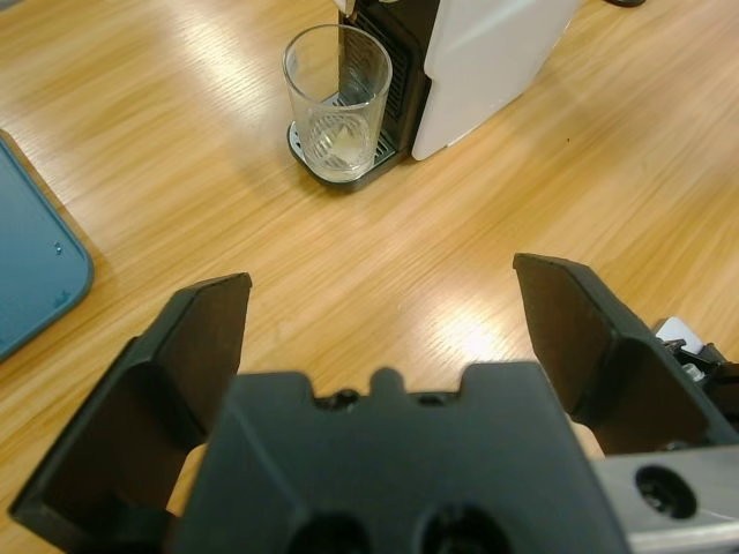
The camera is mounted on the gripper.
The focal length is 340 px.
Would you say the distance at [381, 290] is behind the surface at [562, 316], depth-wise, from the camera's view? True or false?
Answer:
True
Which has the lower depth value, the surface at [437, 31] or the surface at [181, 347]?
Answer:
The surface at [181, 347]
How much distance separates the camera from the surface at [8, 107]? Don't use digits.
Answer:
Twelve inches
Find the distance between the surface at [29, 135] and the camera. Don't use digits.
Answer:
Twelve inches
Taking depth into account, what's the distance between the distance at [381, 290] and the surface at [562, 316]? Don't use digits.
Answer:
Nine inches
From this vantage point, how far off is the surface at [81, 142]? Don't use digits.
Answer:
Twelve inches
